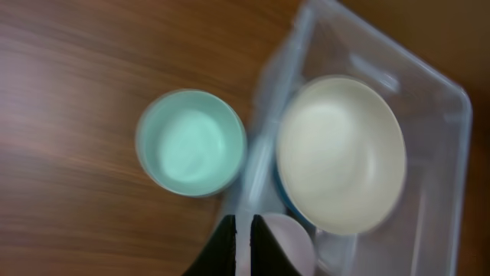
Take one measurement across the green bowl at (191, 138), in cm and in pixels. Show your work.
Real size ~ 12.6 cm
Edges: (167, 188), (214, 96)
Size in pixels = sqrt((214 - 167)**2 + (188 - 96)**2) = 103 px
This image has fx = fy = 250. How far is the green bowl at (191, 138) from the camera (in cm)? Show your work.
Depth = focal length * real size / size in pixels = 250 * 12.6 / 103 = 30.6 cm
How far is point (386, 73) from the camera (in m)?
0.32
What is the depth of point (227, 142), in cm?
33.4
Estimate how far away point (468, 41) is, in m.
0.46
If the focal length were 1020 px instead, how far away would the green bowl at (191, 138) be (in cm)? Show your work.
Depth = focal length * real size / size in pixels = 1020 * 12.6 / 103 = 124.8 cm
